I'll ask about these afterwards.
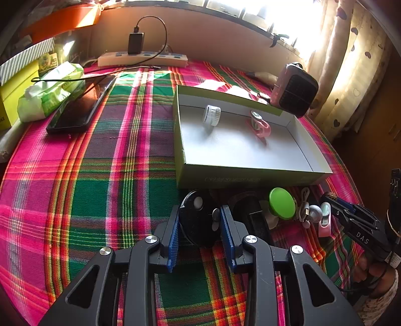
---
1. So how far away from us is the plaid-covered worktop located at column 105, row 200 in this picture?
116 mm
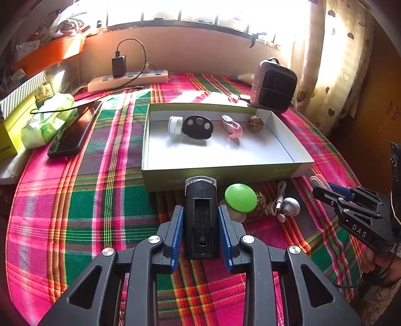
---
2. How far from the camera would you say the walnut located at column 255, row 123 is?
259 mm
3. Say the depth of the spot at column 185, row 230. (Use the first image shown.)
102 mm
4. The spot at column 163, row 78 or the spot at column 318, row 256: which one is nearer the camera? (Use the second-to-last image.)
the spot at column 318, row 256
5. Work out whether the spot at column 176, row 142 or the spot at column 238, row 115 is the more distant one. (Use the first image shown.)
the spot at column 238, row 115
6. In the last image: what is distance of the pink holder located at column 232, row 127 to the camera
236 mm
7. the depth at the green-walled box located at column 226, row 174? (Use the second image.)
164 mm
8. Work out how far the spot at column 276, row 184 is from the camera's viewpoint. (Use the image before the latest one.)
167 mm
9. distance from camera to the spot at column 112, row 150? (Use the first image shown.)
148 mm
